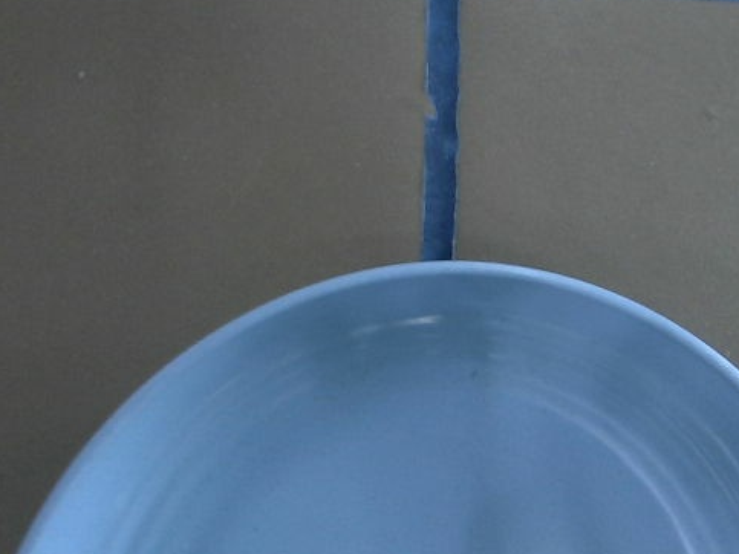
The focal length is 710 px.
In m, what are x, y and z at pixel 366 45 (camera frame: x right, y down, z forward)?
(-0.001, -0.068, 0.206)

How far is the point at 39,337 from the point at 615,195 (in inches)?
6.49

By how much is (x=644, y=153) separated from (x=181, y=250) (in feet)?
0.447

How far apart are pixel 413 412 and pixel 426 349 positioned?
0.057 ft

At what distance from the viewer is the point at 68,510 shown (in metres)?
0.167

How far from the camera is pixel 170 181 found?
7.89 inches

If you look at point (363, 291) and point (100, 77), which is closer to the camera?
point (363, 291)

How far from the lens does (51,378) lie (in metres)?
0.194

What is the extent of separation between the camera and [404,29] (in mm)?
207

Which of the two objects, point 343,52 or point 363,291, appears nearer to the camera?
point 363,291

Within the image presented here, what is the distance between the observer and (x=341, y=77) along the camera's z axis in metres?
0.205

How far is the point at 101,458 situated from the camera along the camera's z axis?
0.551 feet

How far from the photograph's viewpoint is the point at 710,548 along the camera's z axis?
0.186 m

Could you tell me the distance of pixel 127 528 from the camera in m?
0.178

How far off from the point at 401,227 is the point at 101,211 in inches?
3.26

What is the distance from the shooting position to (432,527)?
0.623 ft

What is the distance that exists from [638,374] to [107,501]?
0.443 ft

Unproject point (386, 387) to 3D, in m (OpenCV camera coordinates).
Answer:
(0.005, 0.030, 0.192)

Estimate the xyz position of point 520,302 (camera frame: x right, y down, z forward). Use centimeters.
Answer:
(3.9, 0.7, 18.0)

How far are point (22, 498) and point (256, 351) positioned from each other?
0.243ft

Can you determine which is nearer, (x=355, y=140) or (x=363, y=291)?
(x=363, y=291)
